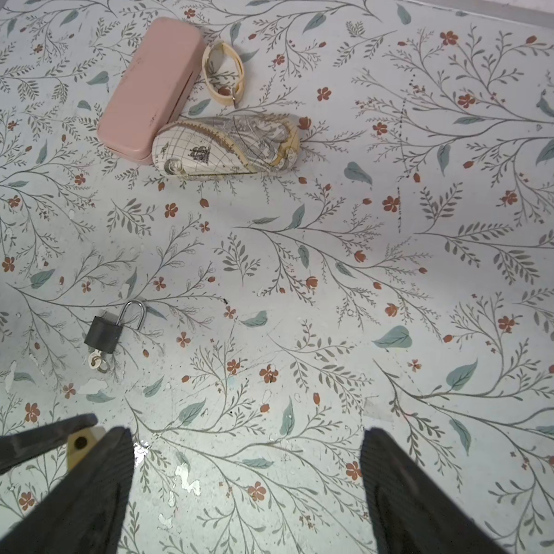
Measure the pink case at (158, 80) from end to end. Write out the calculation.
Physical size ≈ 16.7 cm
Endpoints: (119, 155), (188, 23)
Size in the image = √((188 − 119)² + (155 − 23)²) = 149 px
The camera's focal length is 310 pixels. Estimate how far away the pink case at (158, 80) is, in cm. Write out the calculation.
Distance = focal length × physical size / size in the image = 310 × 16.7 / 149 = 34.7 cm
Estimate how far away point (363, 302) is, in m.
0.30
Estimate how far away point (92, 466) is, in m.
0.08
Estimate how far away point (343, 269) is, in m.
0.31
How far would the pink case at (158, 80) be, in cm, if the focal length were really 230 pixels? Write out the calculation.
Distance = focal length × physical size / size in the image = 230 × 16.7 / 149 = 25.8 cm
